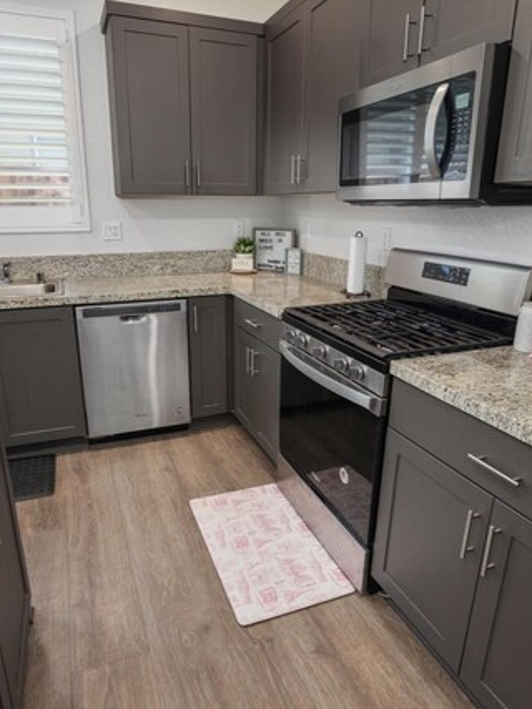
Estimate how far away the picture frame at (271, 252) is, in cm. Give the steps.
Edge pixels: (274, 227), (274, 271)
Real span ≈ 29.4 cm
Span in the image = 271 - 227 = 44 px
Focal length ≈ 500 px
Depth = focal length * real span / span in the image = 500 * 29.4 / 44 = 334.1 cm
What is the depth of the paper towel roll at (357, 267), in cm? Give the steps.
Edge pixels: (358, 230), (355, 295)
Real span ≈ 31.8 cm
Span in the image = sqrt((358 - 355)^2 + (295 - 230)^2) = 65 px
Depth = focal length * real span / span in the image = 500 * 31.8 / 65 = 244.6 cm
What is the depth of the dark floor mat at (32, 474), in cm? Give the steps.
Edge pixels: (32, 455), (32, 499)
Real span ≈ 22.9 cm
Span in the image = 499 - 455 = 44 px
Depth = focal length * real span / span in the image = 500 * 22.9 / 44 = 260.2 cm
